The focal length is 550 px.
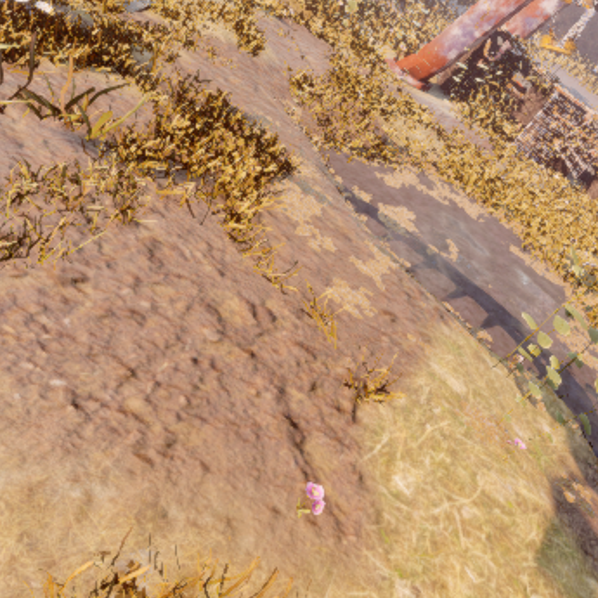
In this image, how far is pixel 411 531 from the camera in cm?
535

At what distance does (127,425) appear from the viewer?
4.94 meters

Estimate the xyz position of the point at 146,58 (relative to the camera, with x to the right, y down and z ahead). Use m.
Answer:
(-2.92, -4.72, 11.32)

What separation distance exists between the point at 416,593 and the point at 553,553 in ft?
7.38

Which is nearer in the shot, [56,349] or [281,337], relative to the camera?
[56,349]

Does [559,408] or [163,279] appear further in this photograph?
[559,408]

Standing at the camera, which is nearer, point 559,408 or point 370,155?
point 559,408

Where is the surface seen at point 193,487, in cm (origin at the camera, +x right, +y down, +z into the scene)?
(-86, 157, 472)

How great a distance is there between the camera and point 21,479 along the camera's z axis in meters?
4.22

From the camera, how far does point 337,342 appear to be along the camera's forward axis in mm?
7160

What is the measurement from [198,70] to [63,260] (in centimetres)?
665

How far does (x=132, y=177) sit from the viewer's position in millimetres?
7377

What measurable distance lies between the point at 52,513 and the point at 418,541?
3236 millimetres

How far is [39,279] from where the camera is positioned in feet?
18.6

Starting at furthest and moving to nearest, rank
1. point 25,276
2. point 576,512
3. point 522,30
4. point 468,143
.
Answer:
point 522,30, point 468,143, point 576,512, point 25,276

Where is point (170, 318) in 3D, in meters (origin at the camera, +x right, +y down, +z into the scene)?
(-1.33, 0.21, 6.09)

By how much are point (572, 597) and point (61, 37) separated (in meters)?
11.0

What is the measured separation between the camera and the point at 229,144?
9.60 meters

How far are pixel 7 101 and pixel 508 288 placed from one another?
34.9 feet

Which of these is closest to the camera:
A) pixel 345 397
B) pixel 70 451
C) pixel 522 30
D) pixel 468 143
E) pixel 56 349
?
pixel 70 451

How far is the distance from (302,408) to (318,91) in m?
12.5

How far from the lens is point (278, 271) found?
778 centimetres

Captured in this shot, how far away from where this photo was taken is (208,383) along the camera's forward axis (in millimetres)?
5630
